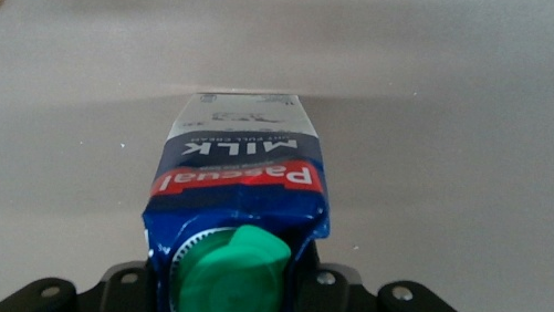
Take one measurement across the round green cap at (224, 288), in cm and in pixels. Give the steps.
Physical size ≈ 3.1 cm
Edges: (169, 288), (283, 288)
Size in pixels = 283 − 169 = 114 px
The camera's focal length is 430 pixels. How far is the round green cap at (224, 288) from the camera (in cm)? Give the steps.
Distance = focal length × physical size ÷ size in pixels = 430 × 3.1 ÷ 114 = 11.7 cm
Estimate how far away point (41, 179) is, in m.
0.312
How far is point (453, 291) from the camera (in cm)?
34.4
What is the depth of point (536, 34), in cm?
29.8
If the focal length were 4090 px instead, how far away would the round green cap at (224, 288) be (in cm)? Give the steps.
Distance = focal length × physical size ÷ size in pixels = 4090 × 3.1 ÷ 114 = 111.2 cm
